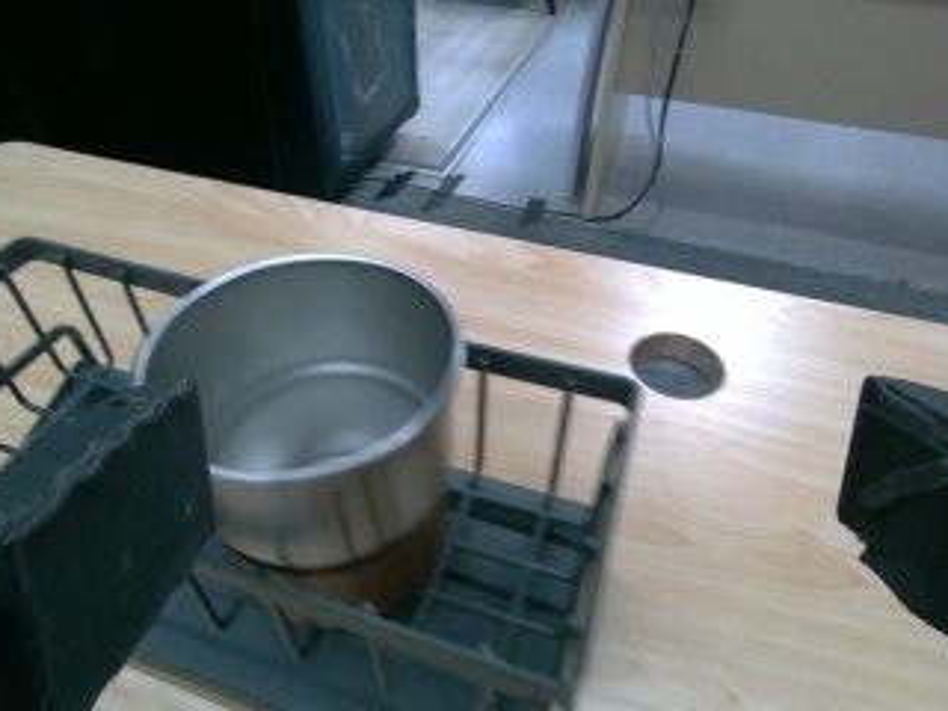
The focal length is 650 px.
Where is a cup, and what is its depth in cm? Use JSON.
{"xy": [309, 407], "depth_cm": 20.3}
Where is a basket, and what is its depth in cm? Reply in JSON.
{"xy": [540, 593], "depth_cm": 21.9}
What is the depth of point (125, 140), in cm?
135.3
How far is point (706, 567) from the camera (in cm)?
25.6
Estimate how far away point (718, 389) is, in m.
0.332
